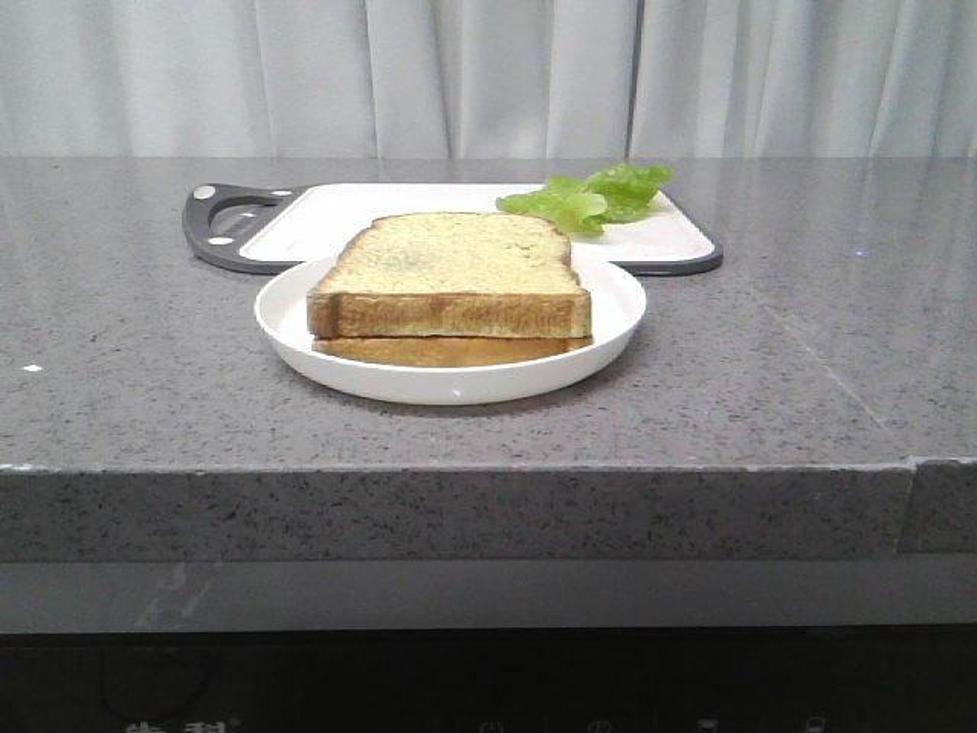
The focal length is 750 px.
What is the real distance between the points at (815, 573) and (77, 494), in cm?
28.1
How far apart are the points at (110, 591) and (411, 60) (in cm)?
65.1
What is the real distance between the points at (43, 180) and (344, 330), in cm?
73.7
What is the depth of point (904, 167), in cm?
84.8
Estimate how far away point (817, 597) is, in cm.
30.8
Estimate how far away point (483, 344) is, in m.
0.306
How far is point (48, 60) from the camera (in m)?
0.813
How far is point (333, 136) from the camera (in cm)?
83.4
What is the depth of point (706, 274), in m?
0.450
